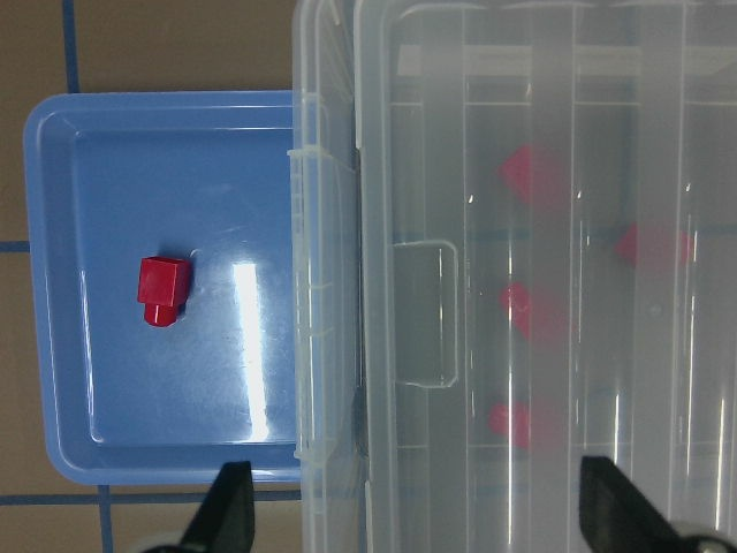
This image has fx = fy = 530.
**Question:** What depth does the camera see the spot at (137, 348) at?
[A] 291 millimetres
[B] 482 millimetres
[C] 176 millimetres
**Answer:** B

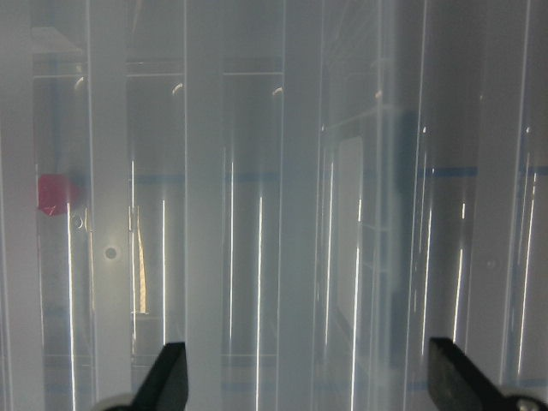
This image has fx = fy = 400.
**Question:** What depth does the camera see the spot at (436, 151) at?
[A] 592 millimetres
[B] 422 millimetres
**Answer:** B

